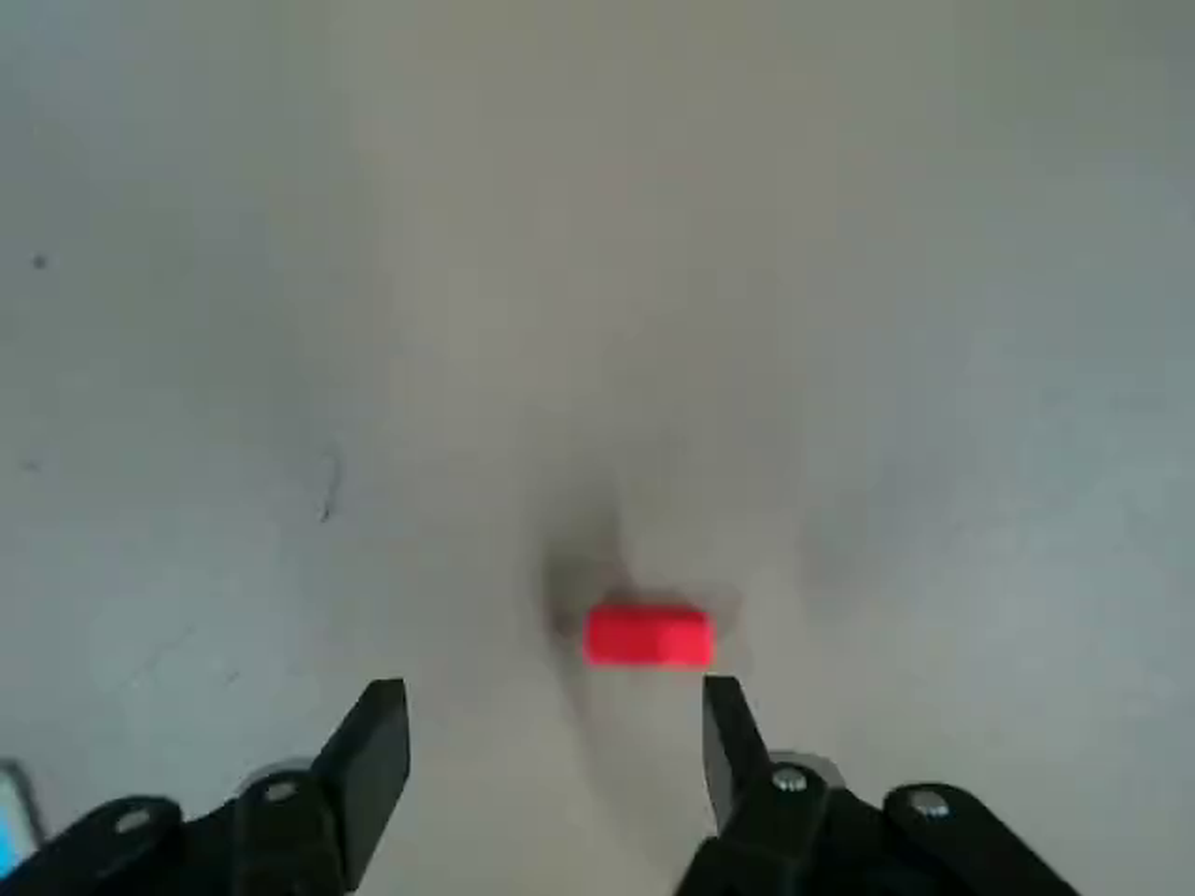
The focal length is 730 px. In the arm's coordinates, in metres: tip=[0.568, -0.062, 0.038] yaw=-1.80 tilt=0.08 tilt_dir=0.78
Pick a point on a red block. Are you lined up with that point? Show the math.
Red block: pixel (624, 633)
Spot straight below the gripper: (577, 648)
Gap right in the picture ≈ 0.014 m
Gap up in the picture ≈ 0.007 m
Picture right, in the arm's axes = (cos(yaw), sin(yaw)) = (cos(-1.80), sin(-1.80)) = (-0.227, -0.974)
Picture up, in the arm's axes = (-sin(yaw), cos(yaw)) = (0.974, -0.227)
Move = gap right × picture right + gap up × picture up = 0.014 × (-0.227, -0.974) + 0.007 × (0.974, -0.227) = (0.004, -0.015) m
Goal = tip + move = (0.568, -0.062) + (0.004, -0.015) = (0.572, -0.077) m
Distance to move = √(0.004² + (-0.015)²) = 0.016 m
Lined up (within 0.02 m)? 0.016 < 0.02, so yes
